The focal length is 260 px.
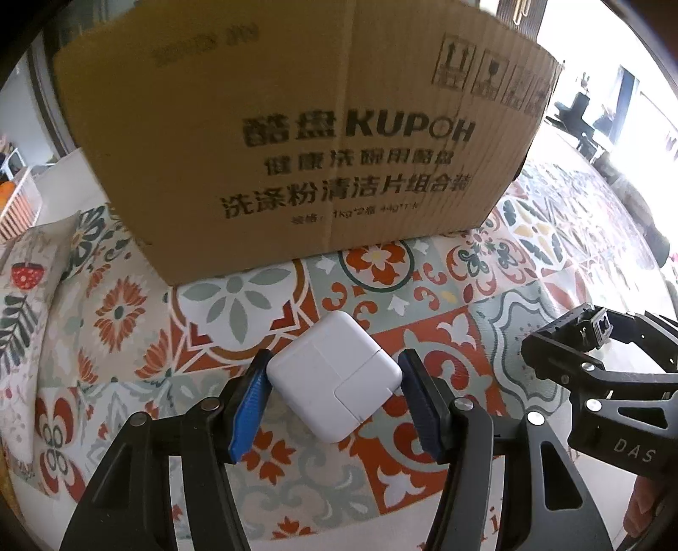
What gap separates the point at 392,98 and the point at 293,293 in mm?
113

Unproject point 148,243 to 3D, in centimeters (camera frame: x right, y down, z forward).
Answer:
(-9.2, -2.2, 10.2)

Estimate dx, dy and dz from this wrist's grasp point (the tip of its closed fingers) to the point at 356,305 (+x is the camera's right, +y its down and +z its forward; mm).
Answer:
(12, -25, 18)

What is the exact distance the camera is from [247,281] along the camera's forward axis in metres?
0.150

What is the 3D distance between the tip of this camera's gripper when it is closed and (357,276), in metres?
0.052

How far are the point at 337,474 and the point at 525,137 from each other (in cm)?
21.1

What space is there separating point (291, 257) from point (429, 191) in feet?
0.289

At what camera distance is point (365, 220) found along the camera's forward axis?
14.1 centimetres

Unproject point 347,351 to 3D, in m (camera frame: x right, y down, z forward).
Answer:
(0.005, 0.025, 0.100)

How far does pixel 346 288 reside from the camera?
0.502 feet

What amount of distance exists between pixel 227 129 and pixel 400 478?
169 millimetres

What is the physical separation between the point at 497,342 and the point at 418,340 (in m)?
0.058

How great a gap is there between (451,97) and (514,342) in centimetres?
15.0

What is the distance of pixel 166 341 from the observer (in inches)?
5.02

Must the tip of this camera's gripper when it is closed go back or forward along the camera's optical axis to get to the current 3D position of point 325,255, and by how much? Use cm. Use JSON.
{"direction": "forward", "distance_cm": 3.3}

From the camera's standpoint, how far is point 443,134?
0.098 meters

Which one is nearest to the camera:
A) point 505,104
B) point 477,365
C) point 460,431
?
point 460,431

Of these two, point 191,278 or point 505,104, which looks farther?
point 191,278

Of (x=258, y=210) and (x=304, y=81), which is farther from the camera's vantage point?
(x=258, y=210)

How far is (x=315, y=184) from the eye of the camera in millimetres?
108

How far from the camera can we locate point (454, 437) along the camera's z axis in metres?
0.062

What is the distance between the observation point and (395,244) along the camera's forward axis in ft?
0.565

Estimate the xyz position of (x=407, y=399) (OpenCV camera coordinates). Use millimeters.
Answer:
(30, 46, 99)

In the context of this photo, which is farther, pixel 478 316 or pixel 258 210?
pixel 478 316

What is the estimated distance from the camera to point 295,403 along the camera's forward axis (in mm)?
93

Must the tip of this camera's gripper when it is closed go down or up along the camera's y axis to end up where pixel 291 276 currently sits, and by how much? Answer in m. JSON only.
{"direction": "up", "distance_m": 0.042}

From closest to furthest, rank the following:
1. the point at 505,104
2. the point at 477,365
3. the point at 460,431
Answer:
1. the point at 460,431
2. the point at 505,104
3. the point at 477,365
